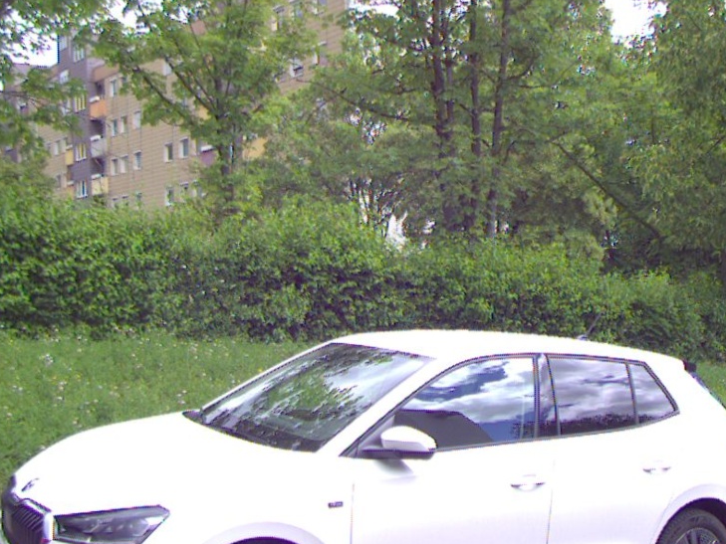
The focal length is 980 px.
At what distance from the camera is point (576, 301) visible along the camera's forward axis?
15103mm

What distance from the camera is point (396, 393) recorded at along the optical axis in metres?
4.39

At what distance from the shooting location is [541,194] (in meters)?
26.6

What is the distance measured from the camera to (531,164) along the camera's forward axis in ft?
74.8

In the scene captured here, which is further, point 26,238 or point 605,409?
point 26,238

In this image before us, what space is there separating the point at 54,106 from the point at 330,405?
9453 mm

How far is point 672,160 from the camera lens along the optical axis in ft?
32.3

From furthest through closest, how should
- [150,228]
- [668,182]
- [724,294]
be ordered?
[724,294], [150,228], [668,182]

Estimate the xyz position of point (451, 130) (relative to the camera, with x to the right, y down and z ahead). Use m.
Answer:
(1.26, -1.91, 14.10)

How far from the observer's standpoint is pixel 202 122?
12918 millimetres

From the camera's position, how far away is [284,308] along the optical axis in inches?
469

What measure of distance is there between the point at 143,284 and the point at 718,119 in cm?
621

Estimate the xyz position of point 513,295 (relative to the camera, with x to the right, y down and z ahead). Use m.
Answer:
(2.23, 0.35, 14.50)

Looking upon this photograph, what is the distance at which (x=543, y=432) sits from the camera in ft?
15.3

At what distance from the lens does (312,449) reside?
4.05 m

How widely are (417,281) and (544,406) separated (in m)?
8.86

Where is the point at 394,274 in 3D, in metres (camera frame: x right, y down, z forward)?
(0.43, 0.05, 13.37)

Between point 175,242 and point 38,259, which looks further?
point 175,242

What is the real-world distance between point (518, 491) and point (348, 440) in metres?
0.86

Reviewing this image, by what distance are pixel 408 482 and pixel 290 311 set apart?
786cm

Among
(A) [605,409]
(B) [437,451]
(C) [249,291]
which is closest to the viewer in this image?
(B) [437,451]

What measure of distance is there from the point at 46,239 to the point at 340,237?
386cm

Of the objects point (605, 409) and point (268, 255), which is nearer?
point (605, 409)
